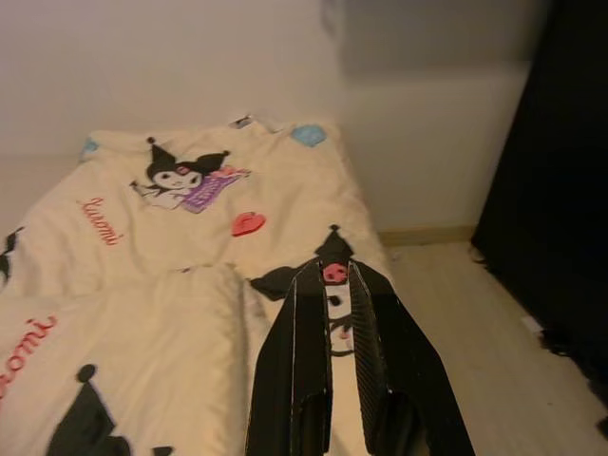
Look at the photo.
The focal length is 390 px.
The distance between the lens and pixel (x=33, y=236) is 66.9cm.
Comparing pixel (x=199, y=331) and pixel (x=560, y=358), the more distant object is pixel (x=560, y=358).
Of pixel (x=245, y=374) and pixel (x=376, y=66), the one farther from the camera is pixel (x=376, y=66).
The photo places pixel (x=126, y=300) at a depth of 49.2cm.
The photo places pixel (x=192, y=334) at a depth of 45.0cm.
